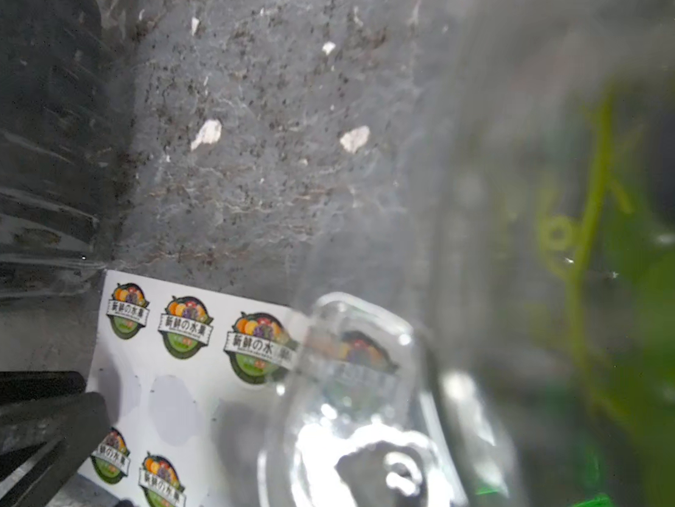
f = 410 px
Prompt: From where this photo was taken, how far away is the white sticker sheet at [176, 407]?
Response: ~12.3 centimeters

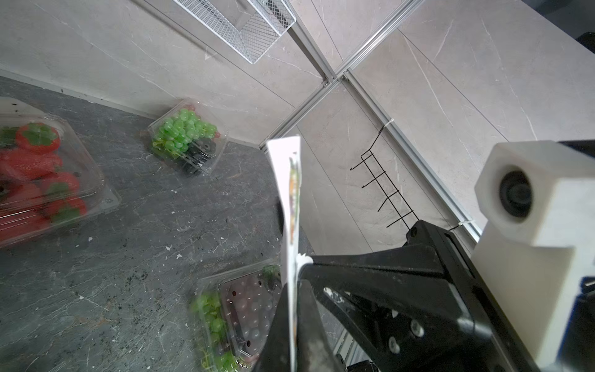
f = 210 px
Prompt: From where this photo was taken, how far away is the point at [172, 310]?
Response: ~34.3 centimeters

